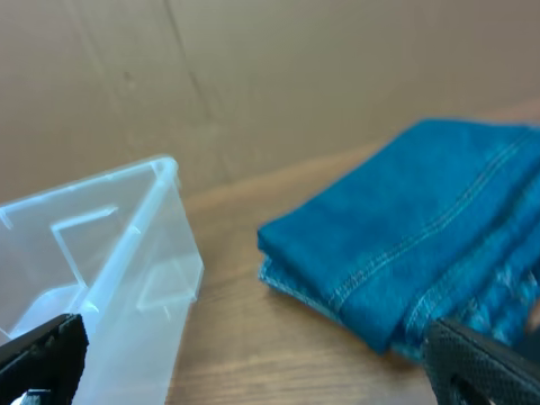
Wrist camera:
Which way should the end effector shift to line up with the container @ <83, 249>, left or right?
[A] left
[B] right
[A]
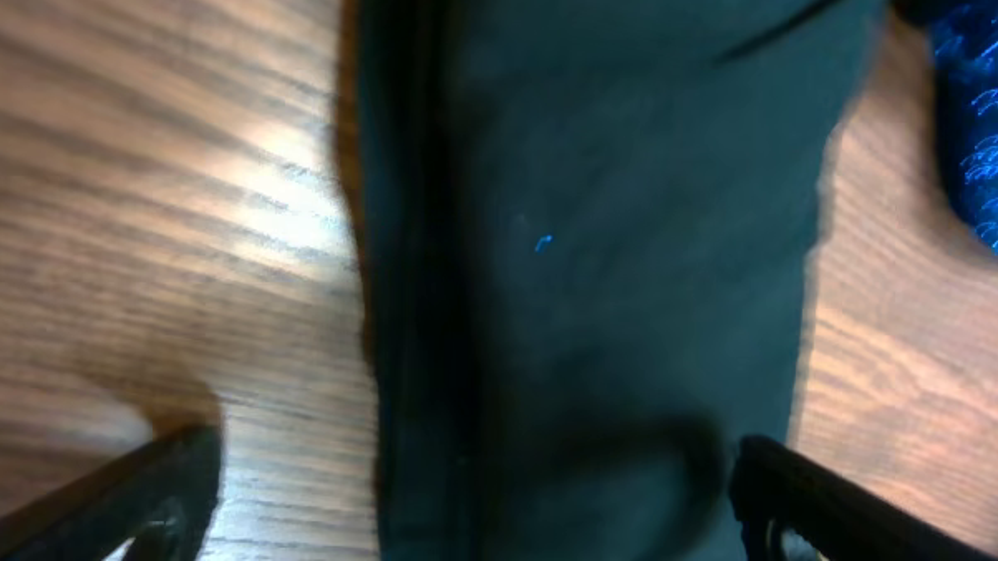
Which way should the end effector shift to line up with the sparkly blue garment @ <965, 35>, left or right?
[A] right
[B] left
[A]
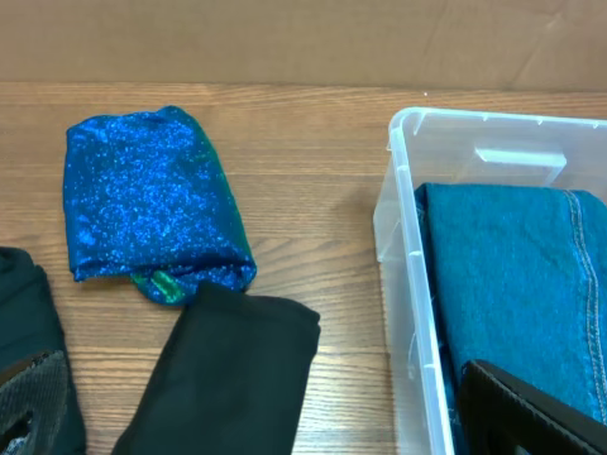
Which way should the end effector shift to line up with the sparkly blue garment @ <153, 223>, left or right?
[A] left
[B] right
[A]
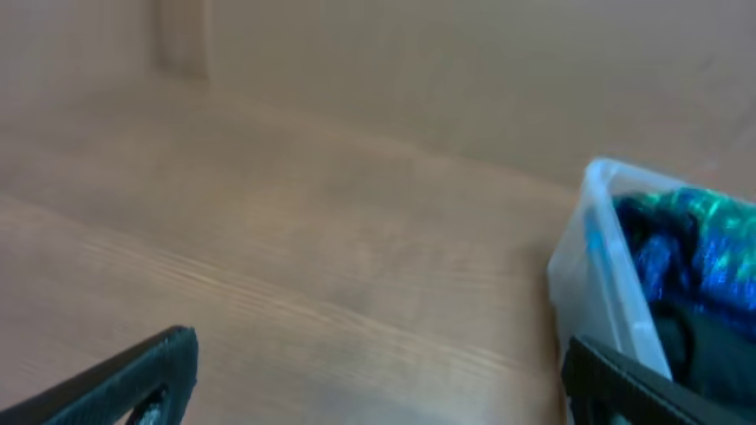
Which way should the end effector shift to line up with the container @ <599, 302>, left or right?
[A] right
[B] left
[A]
